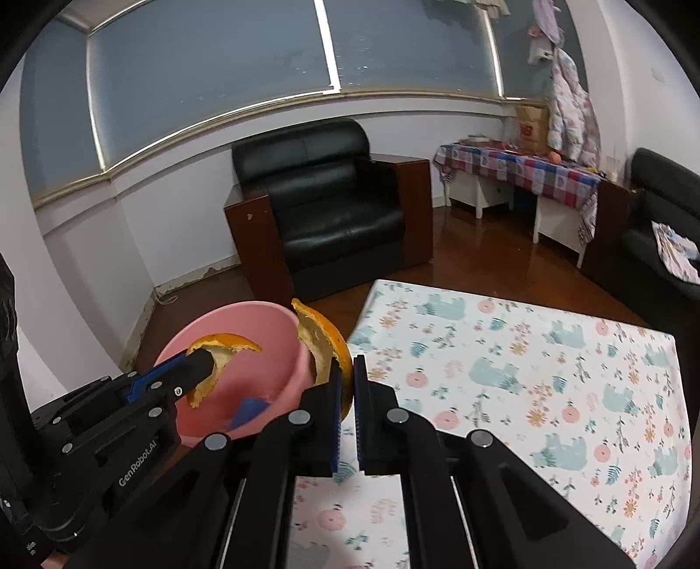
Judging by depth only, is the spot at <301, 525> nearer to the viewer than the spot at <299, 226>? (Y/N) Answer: Y
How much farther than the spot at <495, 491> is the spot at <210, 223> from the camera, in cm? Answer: 149.4
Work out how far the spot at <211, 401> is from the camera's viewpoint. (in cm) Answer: 37.5
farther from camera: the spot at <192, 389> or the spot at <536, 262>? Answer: spot at <536, 262>
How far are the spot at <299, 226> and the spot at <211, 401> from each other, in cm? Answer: 88.1
